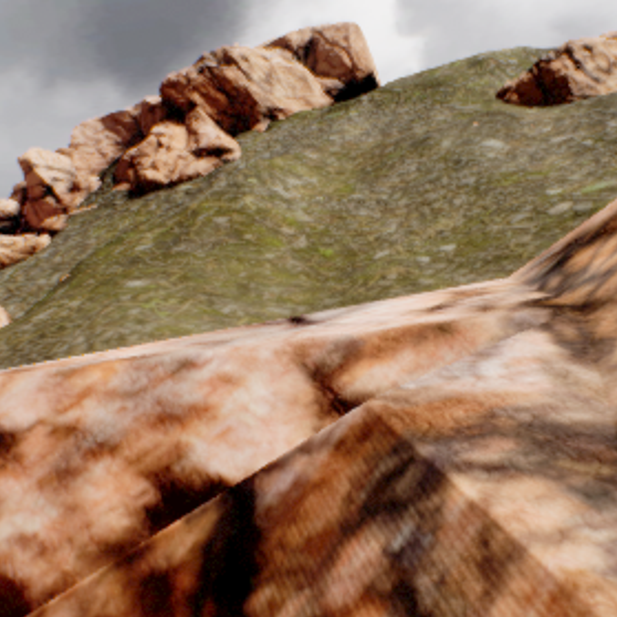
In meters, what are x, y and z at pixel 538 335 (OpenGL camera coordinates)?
(1.32, -0.15, -3.90)

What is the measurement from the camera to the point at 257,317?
28528 mm

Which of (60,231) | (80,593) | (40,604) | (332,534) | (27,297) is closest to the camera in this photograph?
(332,534)

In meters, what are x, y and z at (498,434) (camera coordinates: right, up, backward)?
(0.83, -0.55, -3.00)

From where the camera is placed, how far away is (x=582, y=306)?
14.0ft

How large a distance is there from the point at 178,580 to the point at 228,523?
0.35 meters

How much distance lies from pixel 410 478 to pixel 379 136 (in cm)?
6521

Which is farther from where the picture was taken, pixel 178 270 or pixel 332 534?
pixel 178 270

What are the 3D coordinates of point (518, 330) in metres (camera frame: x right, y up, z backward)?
(1.32, -0.14, -4.29)

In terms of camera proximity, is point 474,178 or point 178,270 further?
point 474,178

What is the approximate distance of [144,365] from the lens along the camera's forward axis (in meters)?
4.73

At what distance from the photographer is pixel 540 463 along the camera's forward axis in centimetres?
281

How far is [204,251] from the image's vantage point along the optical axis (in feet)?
124

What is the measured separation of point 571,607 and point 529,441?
0.87 metres

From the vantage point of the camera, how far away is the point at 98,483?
432 cm

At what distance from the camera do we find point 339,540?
2.96 metres

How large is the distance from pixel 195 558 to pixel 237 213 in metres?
40.0

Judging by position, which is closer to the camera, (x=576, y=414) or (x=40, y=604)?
(x=576, y=414)

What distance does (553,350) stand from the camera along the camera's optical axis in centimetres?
373

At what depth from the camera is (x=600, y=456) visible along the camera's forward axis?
285 centimetres

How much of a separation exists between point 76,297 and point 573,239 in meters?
30.1

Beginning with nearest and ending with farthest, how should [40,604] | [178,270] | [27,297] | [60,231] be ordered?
[40,604]
[178,270]
[27,297]
[60,231]

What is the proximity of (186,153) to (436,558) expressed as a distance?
7864 cm
